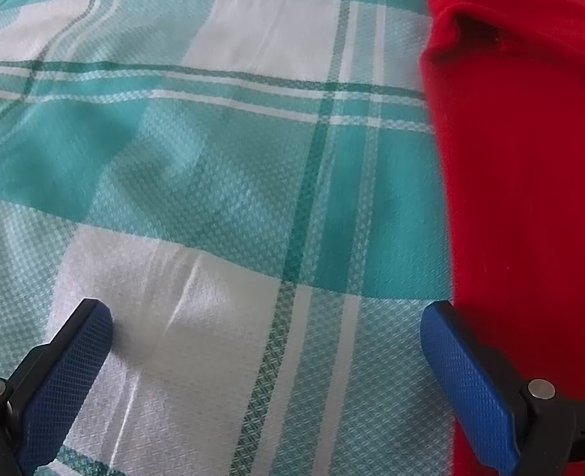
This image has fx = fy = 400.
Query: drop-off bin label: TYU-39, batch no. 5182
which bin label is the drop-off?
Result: TYU-39
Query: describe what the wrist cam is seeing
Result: Two blue gripper fingers are open at the bottom corners of the view. Below them is a teal, white and dark green plaid cloth with some soft wrinkles. A plain red fabric runs down the right side.
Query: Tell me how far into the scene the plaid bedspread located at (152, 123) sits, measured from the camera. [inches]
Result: approx. 6.2 in
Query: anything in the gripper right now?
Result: No, it looks empty.
